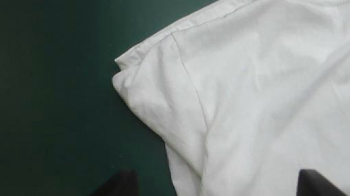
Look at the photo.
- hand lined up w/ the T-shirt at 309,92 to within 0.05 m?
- No.
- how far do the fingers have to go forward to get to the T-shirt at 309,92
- Estimated 0.272 m.
